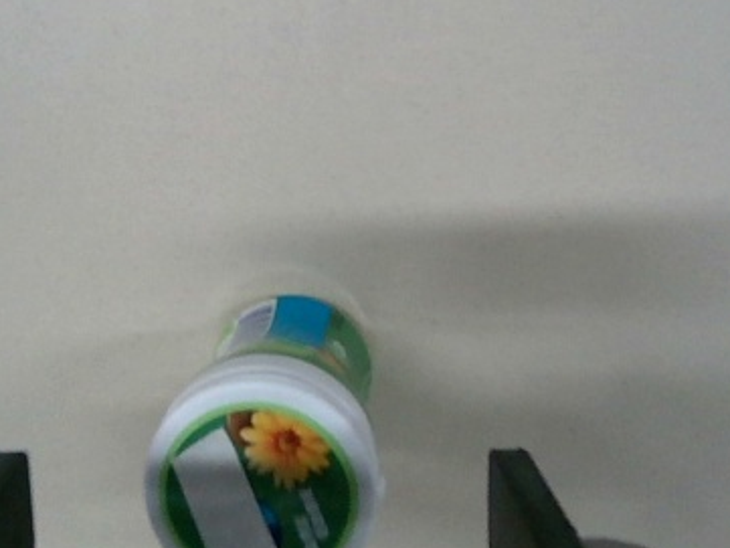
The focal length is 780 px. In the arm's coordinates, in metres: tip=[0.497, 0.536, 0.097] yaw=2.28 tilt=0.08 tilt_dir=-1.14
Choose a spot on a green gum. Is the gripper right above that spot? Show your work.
Green gum: pixel (263, 462)
Going straight down, the gripper lands at: (276, 417)
Error right in the image ~ -0.003 m
Error up in the image ~ -0.010 m
Image right, in the arm's axes = (cos(yaw), sin(yaw)) = (cos(2.28), sin(2.28)) = (-0.651, 0.759)
Image up, in the arm's axes = (-sin(yaw), cos(yaw)) = (-0.759, -0.651)
Move = error right * image right + error up * image up = -0.003 * (-0.651, 0.759) + (-0.010) * (-0.759, -0.651) = (0.010, 0.004) m
Goal = tip + move = (0.497, 0.536) + (0.010, 0.004) = (0.507, 0.540) m
Length of the move = sqrt(0.010**2 + 0.004**2) = 0.011 m
Lined up (within 0.02 m)? 0.011 < 0.02, so yes
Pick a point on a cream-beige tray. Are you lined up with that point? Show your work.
Cream-beige tray: pixel (627, 89)
Going straight down, the gripper lands at: (276, 417)
Error right in the image ~ 0.101 m
Error up in the image ~ 0.073 m
Image right, in the arm's axes = (cos(yaw), sin(yaw)) = (cos(2.28), sin(2.28)) = (-0.651, 0.759)
Image up, in the arm's axes = (-sin(yaw), cos(yaw)) = (-0.759, -0.651)
Move = error right * image right + error up * image up = 0.101 * (-0.651, 0.759) + 0.073 * (-0.759, -0.651) = (-0.121, 0.029) m
Goal = tip + move = (0.497, 0.536) + (-0.121, 0.029) = (0.376, 0.565) m
Length of the move = sqrt((-0.121)**2 + 0.029**2) = 0.124 m
Lined up (within 0.02 m)? 0.124 >= 0.02, so no
